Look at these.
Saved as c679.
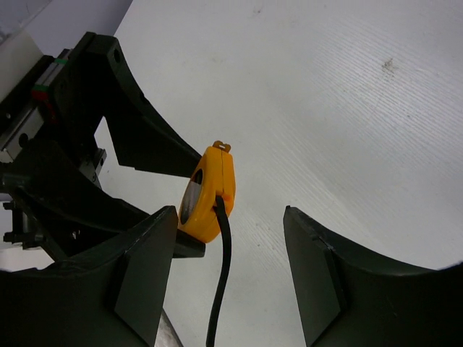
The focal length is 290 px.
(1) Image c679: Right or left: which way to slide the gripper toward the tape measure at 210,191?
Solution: Left
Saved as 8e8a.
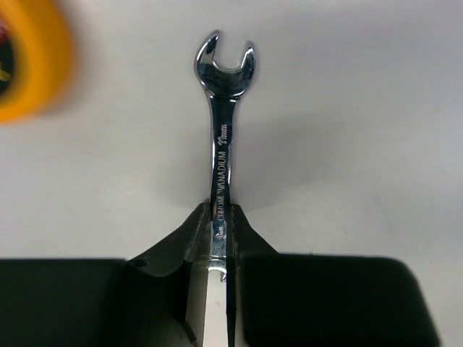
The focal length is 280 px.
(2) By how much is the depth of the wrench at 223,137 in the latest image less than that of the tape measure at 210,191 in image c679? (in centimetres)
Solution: 4.6 centimetres
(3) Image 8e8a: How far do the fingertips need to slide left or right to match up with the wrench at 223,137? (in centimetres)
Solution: Right: 0.3 centimetres
